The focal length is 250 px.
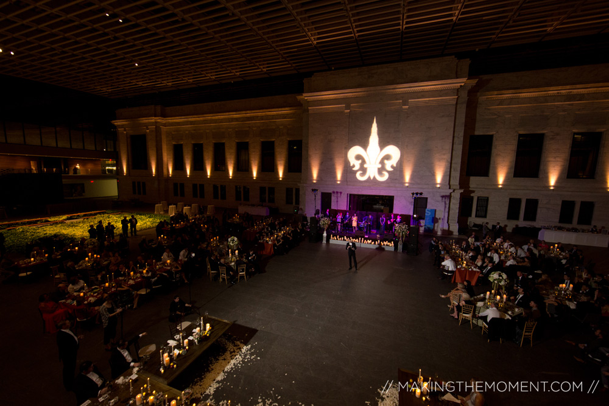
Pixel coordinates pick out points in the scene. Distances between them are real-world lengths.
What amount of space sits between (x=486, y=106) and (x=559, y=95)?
4270mm

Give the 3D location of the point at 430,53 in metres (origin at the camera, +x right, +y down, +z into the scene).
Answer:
(8.80, -10.44, 17.34)

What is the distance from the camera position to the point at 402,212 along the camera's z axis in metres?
19.0

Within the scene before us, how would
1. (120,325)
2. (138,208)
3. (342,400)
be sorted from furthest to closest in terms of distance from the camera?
(138,208)
(120,325)
(342,400)

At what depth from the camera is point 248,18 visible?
13086 millimetres

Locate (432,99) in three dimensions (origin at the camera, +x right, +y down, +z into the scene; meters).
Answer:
(9.13, -7.37, 17.66)

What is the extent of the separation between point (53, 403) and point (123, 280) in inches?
163

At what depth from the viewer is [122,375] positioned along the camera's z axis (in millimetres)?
4586

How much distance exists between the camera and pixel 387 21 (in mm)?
13492

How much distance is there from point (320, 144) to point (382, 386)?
1797 cm

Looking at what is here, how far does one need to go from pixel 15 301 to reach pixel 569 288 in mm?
18742

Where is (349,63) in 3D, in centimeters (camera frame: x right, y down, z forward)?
(346, -1079, 1919)

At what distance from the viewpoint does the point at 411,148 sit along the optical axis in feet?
61.0

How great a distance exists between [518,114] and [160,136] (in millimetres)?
35115

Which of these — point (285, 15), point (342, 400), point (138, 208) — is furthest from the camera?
point (138, 208)

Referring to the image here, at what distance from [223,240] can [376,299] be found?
914 cm

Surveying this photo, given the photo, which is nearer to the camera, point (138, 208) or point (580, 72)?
point (580, 72)

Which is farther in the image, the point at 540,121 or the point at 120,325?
the point at 540,121

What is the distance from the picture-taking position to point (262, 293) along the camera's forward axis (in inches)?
368

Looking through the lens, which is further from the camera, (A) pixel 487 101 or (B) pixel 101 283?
(A) pixel 487 101

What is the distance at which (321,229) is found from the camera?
61.5 ft

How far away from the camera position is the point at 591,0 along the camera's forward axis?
445 inches

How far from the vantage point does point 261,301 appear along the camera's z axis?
876 cm
